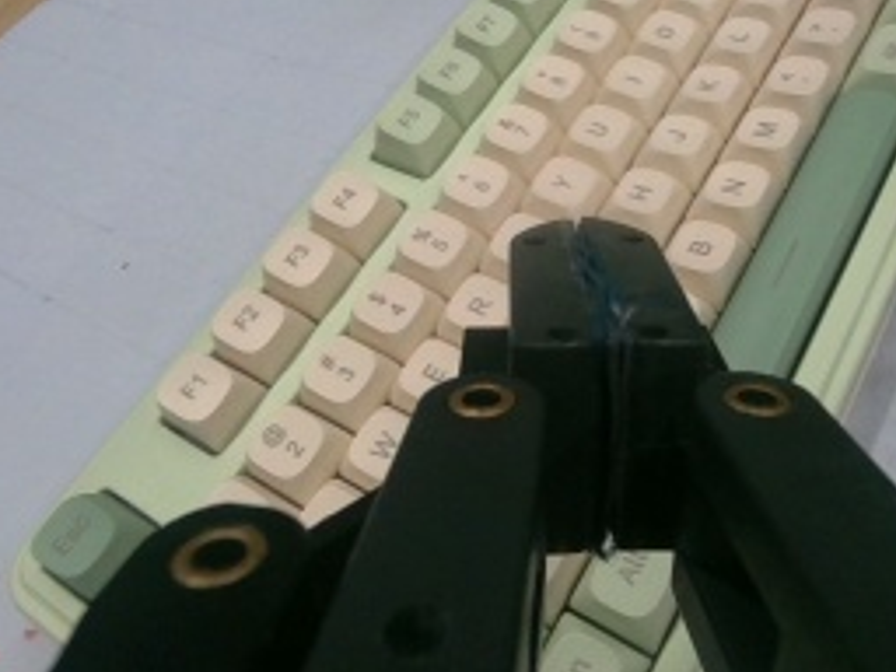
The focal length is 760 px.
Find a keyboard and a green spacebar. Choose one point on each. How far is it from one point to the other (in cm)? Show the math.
Keyboard: at (701, 78), depth: about 19.4 cm
Green spacebar: at (764, 327), depth: about 15.7 cm
Gap across the image: about 6.4 cm
Depth gap = 19.4 - 15.7 = 3.7 cm
Straight-line distance = sqrt(gap across the image^2 + depth gap^2) = sqrt(6.4^2 + 3.7^2) = 7.4 cm
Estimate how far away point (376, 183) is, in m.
0.200
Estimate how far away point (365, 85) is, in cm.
27.0
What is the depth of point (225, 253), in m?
0.242
